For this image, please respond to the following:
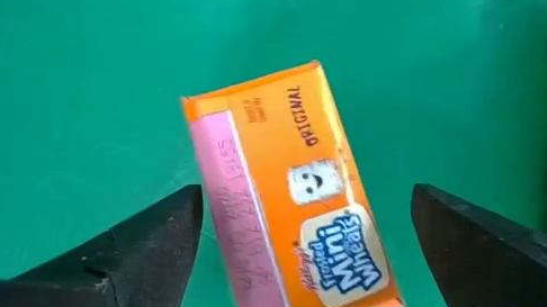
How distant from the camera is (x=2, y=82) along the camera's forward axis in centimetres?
21.3

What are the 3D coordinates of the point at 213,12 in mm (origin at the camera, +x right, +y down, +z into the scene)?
(-39, -92, 239)

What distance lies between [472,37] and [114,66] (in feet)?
0.803

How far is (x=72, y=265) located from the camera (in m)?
0.063

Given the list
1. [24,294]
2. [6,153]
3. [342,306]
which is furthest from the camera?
[6,153]

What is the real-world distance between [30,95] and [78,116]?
0.098 ft

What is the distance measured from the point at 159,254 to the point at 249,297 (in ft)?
0.102

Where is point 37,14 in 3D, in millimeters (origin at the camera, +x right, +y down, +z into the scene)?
(-144, -86, 224)

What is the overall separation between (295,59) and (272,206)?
160 millimetres

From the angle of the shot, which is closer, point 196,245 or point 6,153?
point 196,245

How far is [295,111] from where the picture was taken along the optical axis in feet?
0.341

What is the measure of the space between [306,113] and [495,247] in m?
0.056

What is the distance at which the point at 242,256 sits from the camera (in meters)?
0.098

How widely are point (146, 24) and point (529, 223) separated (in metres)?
0.276

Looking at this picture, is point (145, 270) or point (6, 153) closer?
point (145, 270)

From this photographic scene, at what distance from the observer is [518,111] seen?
0.820 ft

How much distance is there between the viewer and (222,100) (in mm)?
102

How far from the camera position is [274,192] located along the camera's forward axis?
98 mm

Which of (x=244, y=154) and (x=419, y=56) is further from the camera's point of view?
(x=419, y=56)

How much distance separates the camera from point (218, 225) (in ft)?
0.331

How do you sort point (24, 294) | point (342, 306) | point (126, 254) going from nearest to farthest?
point (24, 294) → point (126, 254) → point (342, 306)

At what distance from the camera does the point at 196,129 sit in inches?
4.03

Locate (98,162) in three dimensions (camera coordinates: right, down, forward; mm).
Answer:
(-99, 5, 210)
